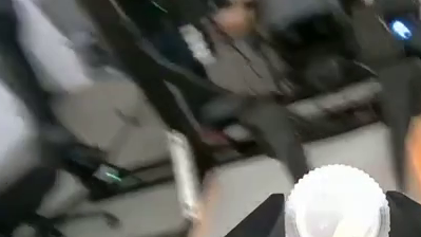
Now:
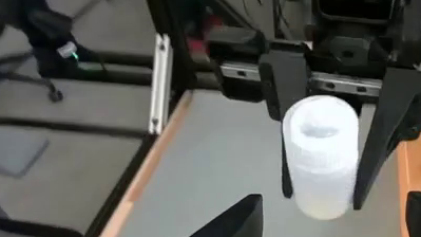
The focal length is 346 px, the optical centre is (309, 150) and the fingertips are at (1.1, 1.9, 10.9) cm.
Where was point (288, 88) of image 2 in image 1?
[273, 130]
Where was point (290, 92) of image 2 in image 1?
[276, 132]
